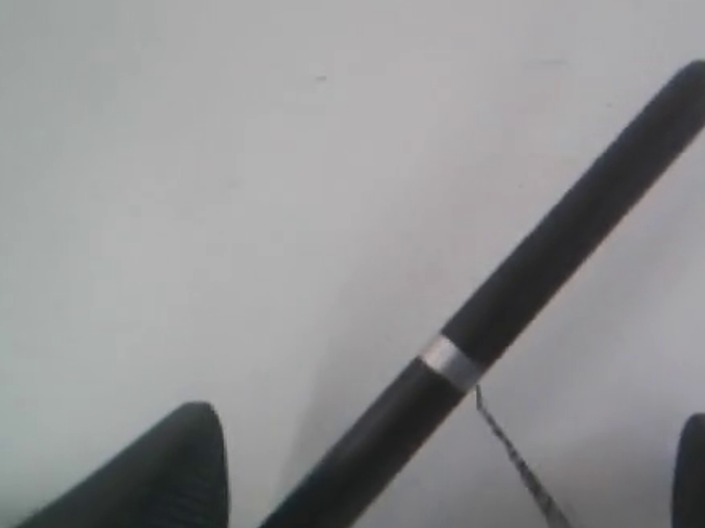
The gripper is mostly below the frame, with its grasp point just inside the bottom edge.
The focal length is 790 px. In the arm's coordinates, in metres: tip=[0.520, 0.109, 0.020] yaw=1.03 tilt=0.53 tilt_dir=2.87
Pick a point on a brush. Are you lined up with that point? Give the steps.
Brush: at (469, 343)
Going straight down, the gripper lands at: (465, 492)
Offset right in the picture: about 0.006 m
Offset up in the picture: about 0.023 m
Picture right, in the arm's axes = (cos(yaw), sin(yaw)) = (cos(1.03), sin(1.03)) = (0.515, 0.857)
Picture up, in the arm's axes = (-sin(yaw), cos(yaw)) = (-0.857, 0.515)
Move = offset right * picture right + offset up * picture up = 0.006 * (0.515, 0.857) + 0.023 * (-0.857, 0.515) = (-0.017, 0.017) m
Target = tip + move = (0.520, 0.109) + (-0.017, 0.017) = (0.503, 0.126) m
Length of the move = sqrt((-0.017)^2 + 0.017^2) = 0.024 m
Lined up (within 0.02 m)? 0.024 >= 0.02, so no
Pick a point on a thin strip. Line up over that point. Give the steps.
Thin strip: at (530, 486)
Going straight down, the gripper lands at: (465, 492)
Offset right in the picture: about 0.012 m
Offset up in the picture: about 0.001 m
Picture right, in the arm's axes = (cos(yaw), sin(yaw)) = (cos(1.03), sin(1.03)) = (0.515, 0.857)
Picture up, in the arm's axes = (-sin(yaw), cos(yaw)) = (-0.857, 0.515)
Move = offset right * picture right + offset up * picture up = 0.012 * (0.515, 0.857) + 0.001 * (-0.857, 0.515) = (0.005, 0.011) m
Target = tip + move = (0.520, 0.109) + (0.005, 0.011) = (0.525, 0.120) m
Length of the move = sqrt(0.005^2 + 0.011^2) = 0.012 m
Already lined up (within 0.02 m)? 0.012 < 0.02, so yes
